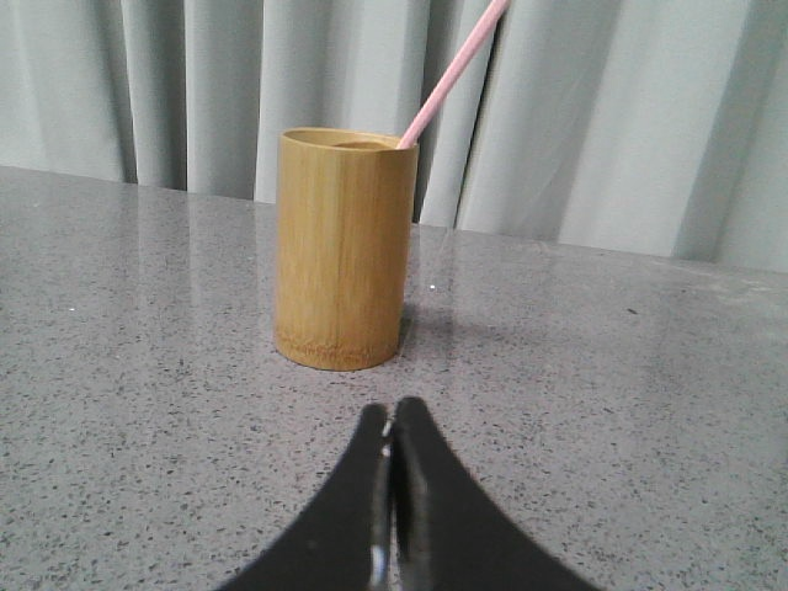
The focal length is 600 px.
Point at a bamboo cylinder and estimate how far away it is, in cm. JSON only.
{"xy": [344, 249], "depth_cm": 32.4}
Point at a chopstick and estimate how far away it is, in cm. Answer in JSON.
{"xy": [452, 72], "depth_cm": 31.8}
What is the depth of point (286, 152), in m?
0.321
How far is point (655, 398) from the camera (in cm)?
36.0
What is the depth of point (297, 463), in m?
0.270
